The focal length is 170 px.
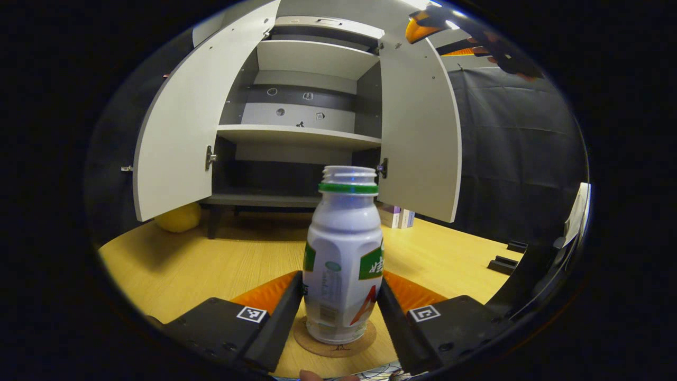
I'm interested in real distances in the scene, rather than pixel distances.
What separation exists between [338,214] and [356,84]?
0.89 meters

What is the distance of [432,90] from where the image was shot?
259mm

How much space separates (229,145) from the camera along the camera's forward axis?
0.47m

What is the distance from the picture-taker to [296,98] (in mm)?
632

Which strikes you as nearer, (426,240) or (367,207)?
(367,207)

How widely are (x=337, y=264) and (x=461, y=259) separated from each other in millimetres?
430

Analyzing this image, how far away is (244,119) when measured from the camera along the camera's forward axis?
58.0 centimetres

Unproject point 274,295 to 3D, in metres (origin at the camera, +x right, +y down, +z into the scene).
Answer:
(-0.043, 0.079, 0.089)

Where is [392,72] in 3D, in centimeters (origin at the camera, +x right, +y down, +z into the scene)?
(17.4, -42.9, 38.6)

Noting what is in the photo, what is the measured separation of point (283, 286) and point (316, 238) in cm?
5.6

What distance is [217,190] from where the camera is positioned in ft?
1.35

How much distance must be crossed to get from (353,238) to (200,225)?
23.54 inches

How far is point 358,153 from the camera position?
647 mm

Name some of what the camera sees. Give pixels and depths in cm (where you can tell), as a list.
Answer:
- cabinet [311,79]: 63.3 cm
- bottle [344,264]: 9.1 cm
- coaster [342,351]

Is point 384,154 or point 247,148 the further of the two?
point 247,148

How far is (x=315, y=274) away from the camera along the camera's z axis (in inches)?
3.87

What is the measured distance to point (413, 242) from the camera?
0.47 m

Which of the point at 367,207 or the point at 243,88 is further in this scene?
the point at 243,88
